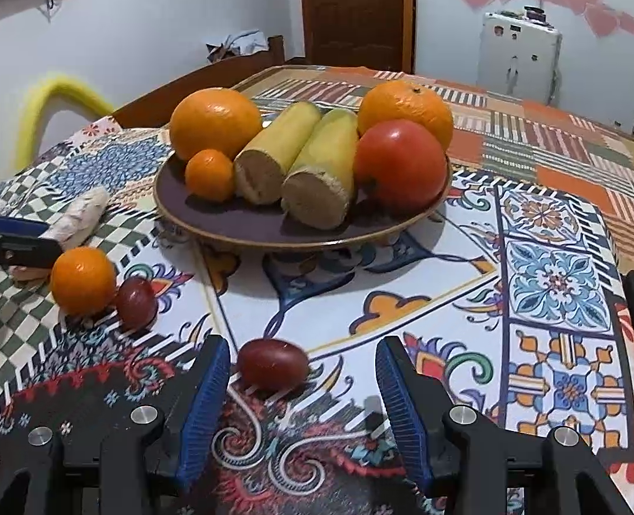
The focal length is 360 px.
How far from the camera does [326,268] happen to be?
0.185m

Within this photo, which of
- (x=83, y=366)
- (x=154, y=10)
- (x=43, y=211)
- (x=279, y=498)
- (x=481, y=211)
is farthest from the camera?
(x=154, y=10)

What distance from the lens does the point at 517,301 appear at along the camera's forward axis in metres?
0.165

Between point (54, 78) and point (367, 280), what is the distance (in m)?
1.439

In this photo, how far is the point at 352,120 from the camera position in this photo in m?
0.236

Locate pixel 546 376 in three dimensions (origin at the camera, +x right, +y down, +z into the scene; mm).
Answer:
(102, 52, 131)

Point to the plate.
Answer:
(251, 230)

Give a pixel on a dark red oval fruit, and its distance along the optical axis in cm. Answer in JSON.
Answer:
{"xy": [273, 365], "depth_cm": 12.8}

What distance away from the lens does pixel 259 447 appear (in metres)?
0.115

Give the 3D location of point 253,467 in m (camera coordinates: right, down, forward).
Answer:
(-0.021, 0.073, 0.109)

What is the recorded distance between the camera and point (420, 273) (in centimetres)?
18.4

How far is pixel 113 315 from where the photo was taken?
0.163 metres

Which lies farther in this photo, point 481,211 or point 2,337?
point 481,211

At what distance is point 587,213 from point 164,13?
1854 mm

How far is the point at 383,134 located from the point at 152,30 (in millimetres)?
1715

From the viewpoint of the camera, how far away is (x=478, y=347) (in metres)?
0.147

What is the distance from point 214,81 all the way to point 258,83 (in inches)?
7.10

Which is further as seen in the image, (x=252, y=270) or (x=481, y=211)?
(x=481, y=211)

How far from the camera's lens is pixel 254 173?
20.3 cm
